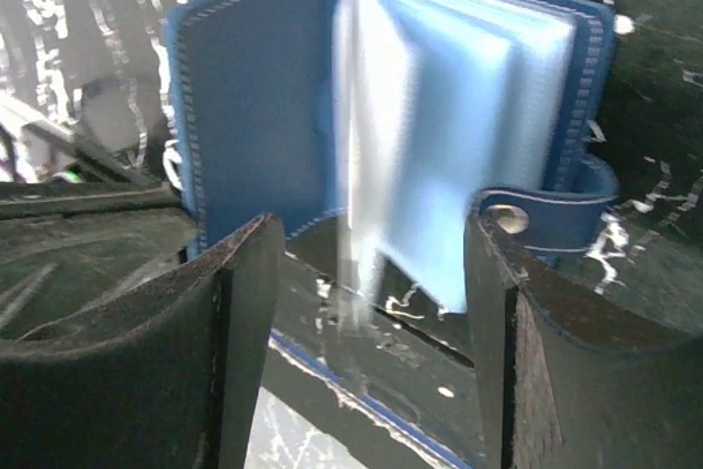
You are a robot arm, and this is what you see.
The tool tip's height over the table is 5.9cm.
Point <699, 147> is 0.0cm above the table.
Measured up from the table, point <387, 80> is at 2.8cm.
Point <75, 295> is 10.9cm above the table.
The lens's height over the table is 15.1cm.
